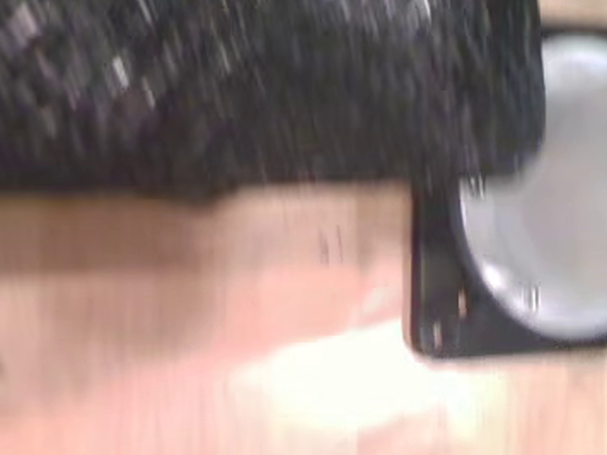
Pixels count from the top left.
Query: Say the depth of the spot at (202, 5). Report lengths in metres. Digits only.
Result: 0.260
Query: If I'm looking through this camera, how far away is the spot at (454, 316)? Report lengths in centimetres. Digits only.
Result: 42.8
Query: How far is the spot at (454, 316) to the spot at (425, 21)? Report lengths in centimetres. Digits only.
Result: 16.3
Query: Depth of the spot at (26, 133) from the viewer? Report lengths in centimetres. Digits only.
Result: 24.1
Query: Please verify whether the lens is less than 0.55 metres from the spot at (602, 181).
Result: Yes.
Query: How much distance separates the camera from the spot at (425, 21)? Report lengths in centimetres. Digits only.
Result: 29.8
